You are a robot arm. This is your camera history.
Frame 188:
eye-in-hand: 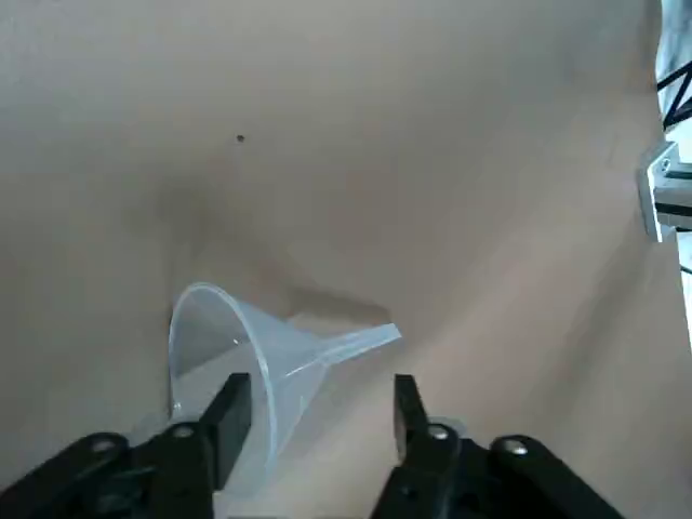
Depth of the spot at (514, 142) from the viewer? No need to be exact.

28 cm

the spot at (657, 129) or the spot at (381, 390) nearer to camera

the spot at (381, 390)

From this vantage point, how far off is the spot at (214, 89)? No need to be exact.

19 cm

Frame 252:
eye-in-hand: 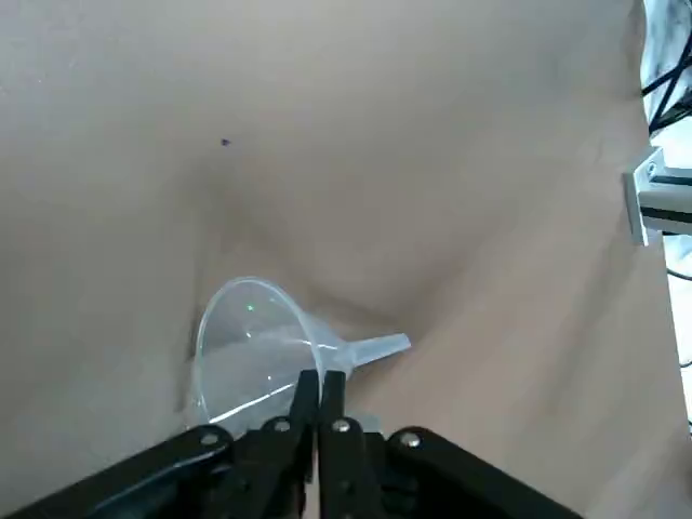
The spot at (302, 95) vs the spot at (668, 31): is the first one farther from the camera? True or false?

false

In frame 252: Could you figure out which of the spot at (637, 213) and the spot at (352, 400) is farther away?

the spot at (637, 213)

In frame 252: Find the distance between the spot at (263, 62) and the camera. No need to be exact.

20 cm

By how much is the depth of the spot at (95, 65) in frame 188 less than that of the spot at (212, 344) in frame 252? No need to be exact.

5 cm

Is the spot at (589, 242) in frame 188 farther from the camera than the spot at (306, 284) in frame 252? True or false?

true

